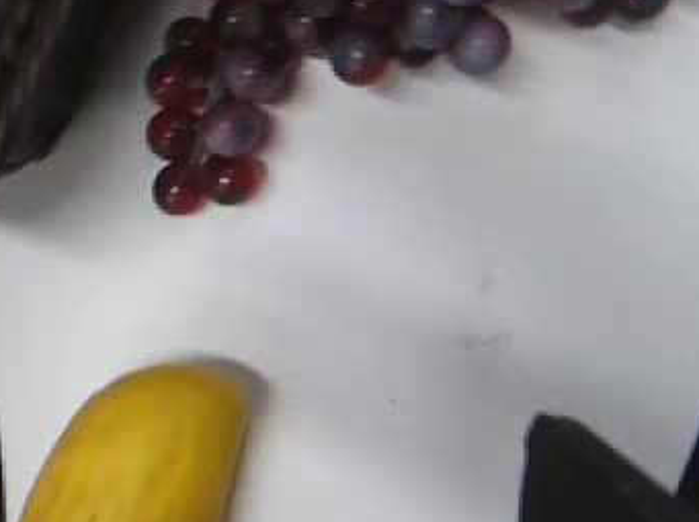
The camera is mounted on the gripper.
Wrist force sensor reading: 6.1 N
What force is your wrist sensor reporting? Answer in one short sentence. My wrist force sensor reads 6.1 N.
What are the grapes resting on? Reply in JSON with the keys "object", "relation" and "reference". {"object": "grapes", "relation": "on", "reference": "white surface"}
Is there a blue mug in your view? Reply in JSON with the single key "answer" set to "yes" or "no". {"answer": "no"}
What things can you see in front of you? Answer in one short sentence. I can see grapes, a smooth yellow object, a dark object at the upper left and part of a black gripper, all against a white surface.
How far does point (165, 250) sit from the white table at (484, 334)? 11.2 centimetres
